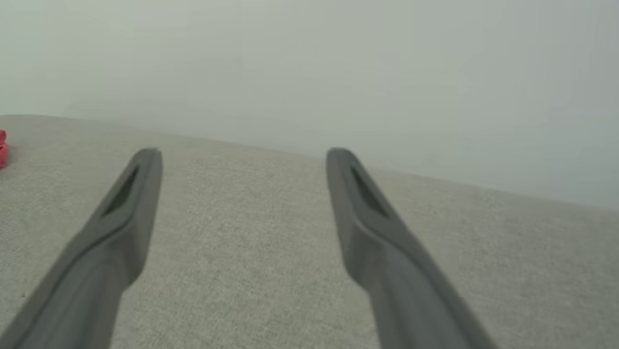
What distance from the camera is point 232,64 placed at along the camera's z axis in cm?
59.0

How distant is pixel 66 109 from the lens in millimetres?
759

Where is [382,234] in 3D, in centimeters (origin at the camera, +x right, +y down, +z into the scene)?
(1.4, 1.1, 8.4)

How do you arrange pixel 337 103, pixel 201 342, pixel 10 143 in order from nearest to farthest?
pixel 201 342 < pixel 10 143 < pixel 337 103

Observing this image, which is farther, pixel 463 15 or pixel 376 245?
pixel 463 15

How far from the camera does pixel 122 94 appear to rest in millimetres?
692

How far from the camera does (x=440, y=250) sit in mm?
304

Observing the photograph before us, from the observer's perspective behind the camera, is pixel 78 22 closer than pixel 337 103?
No

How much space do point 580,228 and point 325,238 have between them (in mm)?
191

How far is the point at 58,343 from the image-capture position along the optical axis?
59mm

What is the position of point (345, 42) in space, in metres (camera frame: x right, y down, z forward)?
(0.046, -0.167, 0.526)

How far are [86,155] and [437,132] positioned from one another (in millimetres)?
423

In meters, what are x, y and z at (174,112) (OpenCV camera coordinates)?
(-0.226, -0.104, 0.670)

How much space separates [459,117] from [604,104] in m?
0.14

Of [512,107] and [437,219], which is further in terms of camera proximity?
[512,107]

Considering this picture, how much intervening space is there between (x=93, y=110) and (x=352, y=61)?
0.51 meters

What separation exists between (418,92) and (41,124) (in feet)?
1.63

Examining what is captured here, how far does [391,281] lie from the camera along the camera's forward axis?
7.7cm

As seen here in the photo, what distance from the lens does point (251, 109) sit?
0.62m

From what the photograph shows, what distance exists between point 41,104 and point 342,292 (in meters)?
0.80

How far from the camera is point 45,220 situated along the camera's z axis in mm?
313

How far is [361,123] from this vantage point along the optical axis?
1.880 ft

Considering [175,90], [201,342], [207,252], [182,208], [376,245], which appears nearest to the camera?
[376,245]
